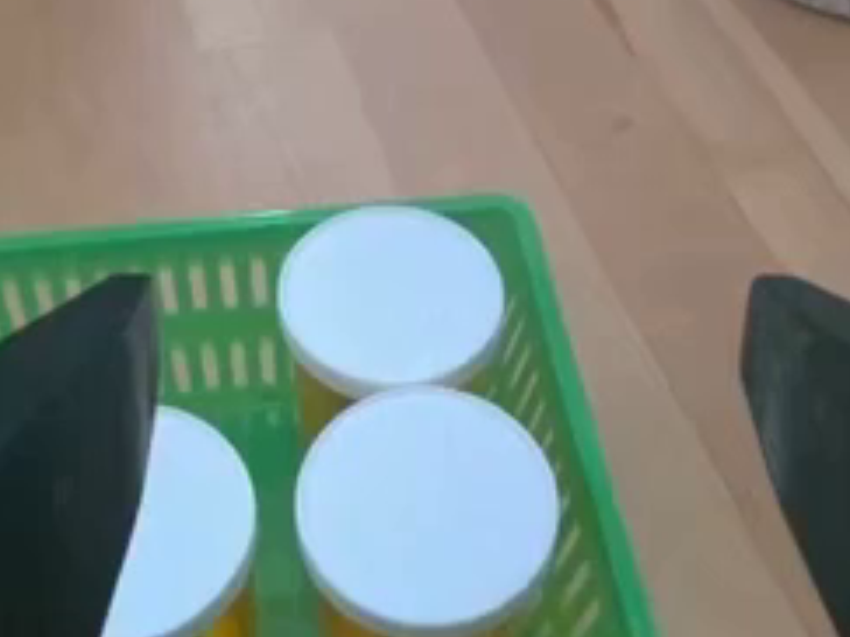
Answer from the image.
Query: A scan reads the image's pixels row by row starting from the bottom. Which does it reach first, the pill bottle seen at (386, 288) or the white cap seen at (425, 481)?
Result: the white cap
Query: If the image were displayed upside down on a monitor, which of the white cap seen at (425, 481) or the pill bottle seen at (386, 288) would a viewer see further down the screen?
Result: the pill bottle
